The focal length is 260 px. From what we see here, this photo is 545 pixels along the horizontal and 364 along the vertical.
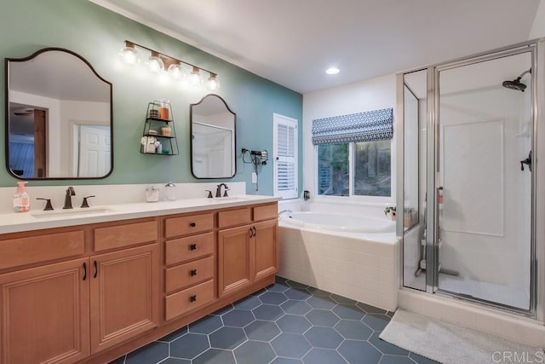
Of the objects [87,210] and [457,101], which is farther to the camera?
[457,101]

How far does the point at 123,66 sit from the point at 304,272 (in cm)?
252

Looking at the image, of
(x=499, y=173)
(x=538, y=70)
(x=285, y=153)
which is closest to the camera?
(x=538, y=70)

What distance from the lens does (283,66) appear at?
310 cm

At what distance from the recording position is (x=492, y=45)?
261 centimetres

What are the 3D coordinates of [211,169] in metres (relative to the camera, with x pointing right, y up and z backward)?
(-0.65, 0.14, -2.76)

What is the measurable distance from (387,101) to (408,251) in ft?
6.39

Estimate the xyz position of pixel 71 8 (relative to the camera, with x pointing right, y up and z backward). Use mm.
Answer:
(-1427, 1230, -1830)

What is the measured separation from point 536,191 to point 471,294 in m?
1.00

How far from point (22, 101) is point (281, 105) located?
9.08ft

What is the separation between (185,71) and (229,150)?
0.92 m

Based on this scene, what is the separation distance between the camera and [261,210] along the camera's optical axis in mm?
2469

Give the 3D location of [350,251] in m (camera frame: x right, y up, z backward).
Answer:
(0.72, -0.64, -2.37)

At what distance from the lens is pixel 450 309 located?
6.55ft

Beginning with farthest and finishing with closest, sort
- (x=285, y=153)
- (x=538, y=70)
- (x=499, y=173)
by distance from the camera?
(x=285, y=153)
(x=499, y=173)
(x=538, y=70)

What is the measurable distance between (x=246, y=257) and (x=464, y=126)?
2725mm

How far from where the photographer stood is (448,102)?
285 centimetres

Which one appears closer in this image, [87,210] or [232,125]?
[87,210]

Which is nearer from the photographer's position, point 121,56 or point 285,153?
point 121,56

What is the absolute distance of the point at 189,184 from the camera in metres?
2.55

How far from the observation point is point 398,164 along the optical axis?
236 cm

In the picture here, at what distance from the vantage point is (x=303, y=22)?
7.24 feet

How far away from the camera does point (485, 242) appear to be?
2752mm
